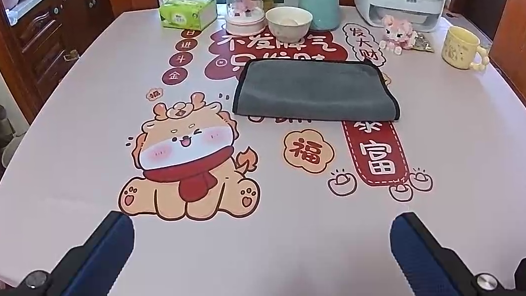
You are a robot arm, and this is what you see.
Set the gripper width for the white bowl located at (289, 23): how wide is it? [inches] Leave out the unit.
4.0
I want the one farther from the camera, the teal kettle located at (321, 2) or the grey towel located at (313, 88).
teal kettle
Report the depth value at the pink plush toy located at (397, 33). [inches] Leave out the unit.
26.5
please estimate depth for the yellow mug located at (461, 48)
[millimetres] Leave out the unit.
621
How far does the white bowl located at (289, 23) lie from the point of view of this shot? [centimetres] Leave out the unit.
72.3
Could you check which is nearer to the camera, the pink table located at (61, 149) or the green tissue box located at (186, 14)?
pink table
